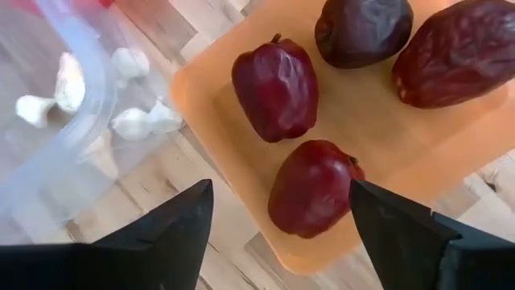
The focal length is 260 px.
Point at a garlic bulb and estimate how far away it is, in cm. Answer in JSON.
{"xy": [33, 105], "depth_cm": 27.3}
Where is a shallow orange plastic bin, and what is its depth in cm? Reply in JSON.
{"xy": [419, 148], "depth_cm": 24.3}
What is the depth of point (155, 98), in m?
0.280
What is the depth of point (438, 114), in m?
0.239
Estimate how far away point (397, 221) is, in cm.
7.6
